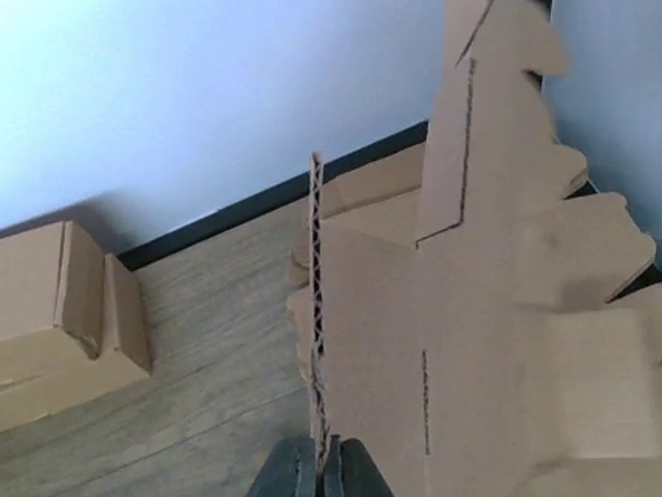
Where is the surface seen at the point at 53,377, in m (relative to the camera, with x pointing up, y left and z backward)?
(-0.097, 0.211, -0.446)

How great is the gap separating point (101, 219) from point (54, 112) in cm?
12.2

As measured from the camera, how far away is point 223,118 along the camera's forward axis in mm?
489

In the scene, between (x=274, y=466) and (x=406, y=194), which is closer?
(x=274, y=466)

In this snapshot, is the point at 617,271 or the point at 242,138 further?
the point at 242,138

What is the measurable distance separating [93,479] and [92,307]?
0.133 m

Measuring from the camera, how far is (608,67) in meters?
0.449

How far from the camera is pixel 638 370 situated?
0.387 metres

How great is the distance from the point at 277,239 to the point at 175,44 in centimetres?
18.4

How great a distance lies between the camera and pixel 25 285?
16.81 inches

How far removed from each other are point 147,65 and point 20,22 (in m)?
0.086

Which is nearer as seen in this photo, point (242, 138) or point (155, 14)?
point (155, 14)

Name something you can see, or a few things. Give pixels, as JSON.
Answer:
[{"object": "paper box", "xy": [481, 194]}]

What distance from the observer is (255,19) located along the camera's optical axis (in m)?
0.431

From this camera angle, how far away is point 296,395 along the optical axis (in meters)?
0.453

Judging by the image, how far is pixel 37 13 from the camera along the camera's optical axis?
37.0 cm

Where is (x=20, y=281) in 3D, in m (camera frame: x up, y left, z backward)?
(-0.024, 0.226, -0.430)

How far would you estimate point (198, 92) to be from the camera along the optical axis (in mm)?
462
